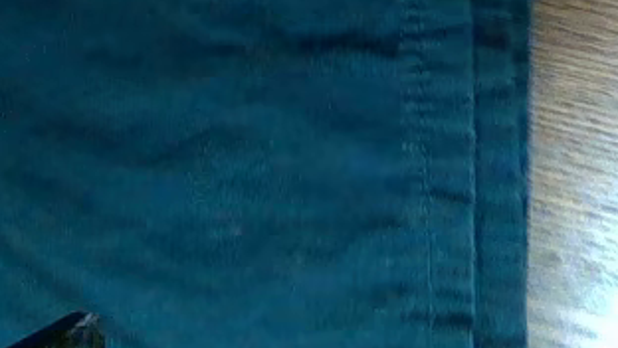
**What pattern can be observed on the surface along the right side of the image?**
The surface displays a streaked wood-grain pattern.

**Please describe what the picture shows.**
The picture shows a dark blue piece of fabric with a stitched edge lying on a light wooden surface, with a small dark object at the lower left.

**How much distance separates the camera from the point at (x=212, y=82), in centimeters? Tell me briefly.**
Depth: 14.1cm.

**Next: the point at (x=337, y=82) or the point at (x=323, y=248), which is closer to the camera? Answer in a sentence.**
The point at (x=337, y=82) is closer.

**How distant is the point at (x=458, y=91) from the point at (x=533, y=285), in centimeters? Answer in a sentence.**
It comes to 5.2cm.

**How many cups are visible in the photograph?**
There are no cups visible in the photograph.

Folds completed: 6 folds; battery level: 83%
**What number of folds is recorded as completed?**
6 folds

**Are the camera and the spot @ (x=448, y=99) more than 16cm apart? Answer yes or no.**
No

